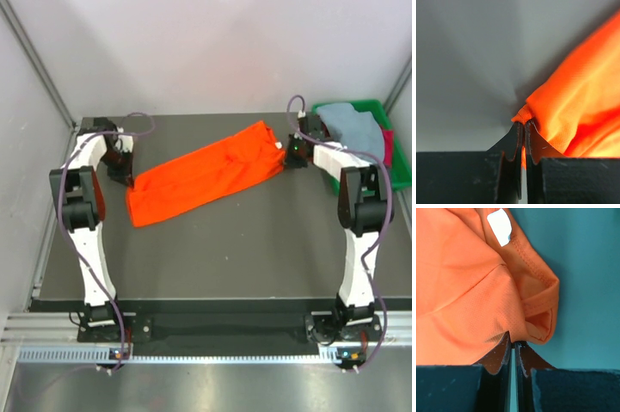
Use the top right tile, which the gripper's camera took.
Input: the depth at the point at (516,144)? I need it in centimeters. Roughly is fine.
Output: Close to 9 centimeters.
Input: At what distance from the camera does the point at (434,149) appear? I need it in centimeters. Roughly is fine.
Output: The depth is 15 centimeters.
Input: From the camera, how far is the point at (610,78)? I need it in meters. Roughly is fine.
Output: 0.13 meters from the camera.
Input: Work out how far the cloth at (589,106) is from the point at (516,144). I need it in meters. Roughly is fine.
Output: Somewhere around 0.08 meters.
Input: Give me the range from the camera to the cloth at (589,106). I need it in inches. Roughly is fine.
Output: About 5 inches.
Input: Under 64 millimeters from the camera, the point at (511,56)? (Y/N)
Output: N
